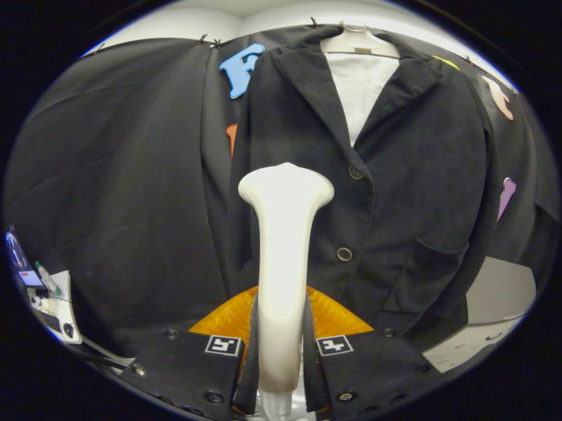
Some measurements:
> does the smooth white plastic garment steamer @ (284, 245) sit closer to the lens than the spot at pixel (198, 279) does
Yes
> Need the farther of the spot at pixel (150, 99) and the white shirt @ (360, 93) from the camera.
spot at pixel (150, 99)
> In terms of distance to the camera, which is greater: the spot at pixel (329, 211) or the spot at pixel (233, 307)?
spot at pixel (329, 211)
> Distance from the spot at pixel (329, 211) to the white shirt @ (360, 93)? In millimeters, please. No need to be exact. Number only.
206
